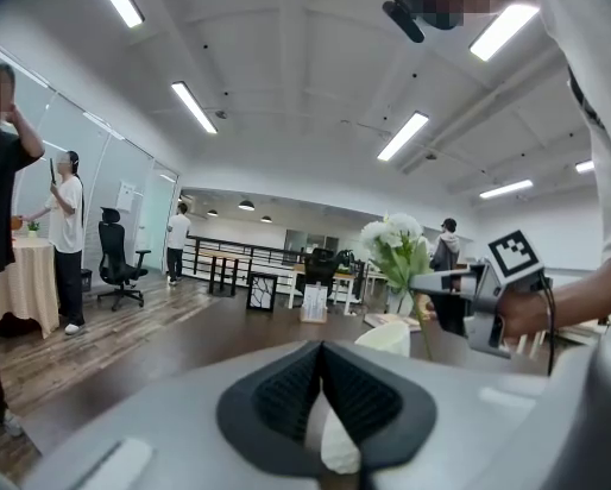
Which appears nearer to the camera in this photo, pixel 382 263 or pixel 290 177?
pixel 382 263

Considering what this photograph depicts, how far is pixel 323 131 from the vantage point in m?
3.401

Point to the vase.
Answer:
[389,339]

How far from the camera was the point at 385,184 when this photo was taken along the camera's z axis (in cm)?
380.9

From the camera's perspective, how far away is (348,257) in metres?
2.836

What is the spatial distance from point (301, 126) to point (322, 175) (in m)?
1.127

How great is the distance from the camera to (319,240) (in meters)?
5.256

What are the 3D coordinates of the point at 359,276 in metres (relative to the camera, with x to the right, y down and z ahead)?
(1.225, 0.715, 3.917)

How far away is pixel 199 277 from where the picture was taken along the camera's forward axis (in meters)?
3.846

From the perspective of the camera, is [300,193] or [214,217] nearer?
[300,193]

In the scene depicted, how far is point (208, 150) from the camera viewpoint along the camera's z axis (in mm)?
3708

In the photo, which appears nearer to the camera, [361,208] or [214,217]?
[361,208]

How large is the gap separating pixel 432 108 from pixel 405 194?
2.041m

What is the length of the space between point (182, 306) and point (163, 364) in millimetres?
2455

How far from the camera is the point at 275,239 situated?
532.8 centimetres

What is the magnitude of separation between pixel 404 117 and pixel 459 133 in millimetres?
971

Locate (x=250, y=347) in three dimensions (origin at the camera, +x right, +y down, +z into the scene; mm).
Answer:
(-146, 266, 418)

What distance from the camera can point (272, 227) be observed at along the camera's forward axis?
5.313 metres
